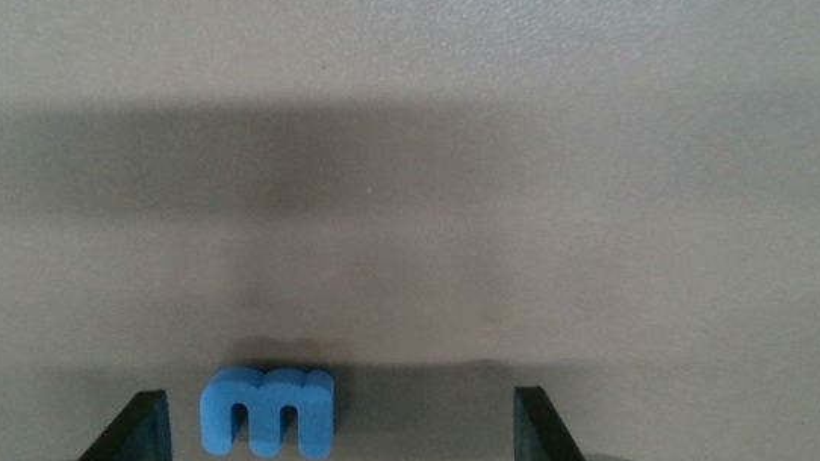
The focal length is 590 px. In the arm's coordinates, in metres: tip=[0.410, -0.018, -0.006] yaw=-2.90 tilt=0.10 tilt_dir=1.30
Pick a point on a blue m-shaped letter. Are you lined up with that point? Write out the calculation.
Blue m-shaped letter: at (268, 413)
Spot straight below the gripper: (344, 391)
Offset right in the picture ≈ -0.020 m
Offset up in the picture ≈ 0.000 m
Picture right, in the arm's axes = (cos(yaw), sin(yaw)) = (cos(-2.90), sin(-2.90)) = (-0.971, -0.239)
Picture up, in the arm's axes = (-sin(yaw), cos(yaw)) = (0.239, -0.971)
Move = offset right × picture right + offset up × picture up = -0.020 × (-0.971, -0.239) + 0.000 × (0.239, -0.971) = (0.019, 0.005) m
Goal = tip + move = (0.410, -0.018) + (0.019, 0.005) = (0.429, -0.013) m
Length of the move = √(0.019² + 0.005²) = 0.01965 m
Lined up (within 0.02 m)? 0.01965 < 0.02, so yes
